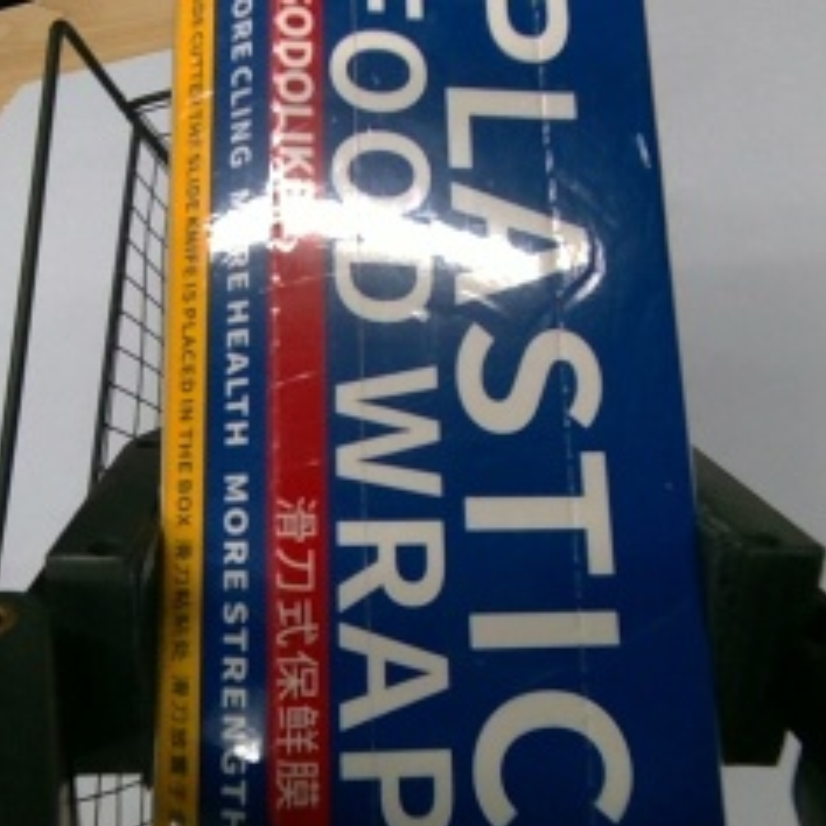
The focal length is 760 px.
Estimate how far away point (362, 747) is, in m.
0.062
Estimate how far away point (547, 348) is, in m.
0.068
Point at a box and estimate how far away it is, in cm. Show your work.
Location: (470, 435)
Edge pixels: (165, 434), (683, 409)
Size in pixels = sqrt((683 - 165)^2 + (434 - 409)^2) = 519 px
Physical size ≈ 4.6 cm
Depth = focal length * physical size / size in pixels = 760 * 4.6 / 519 = 6.7 cm
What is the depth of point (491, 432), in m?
0.066
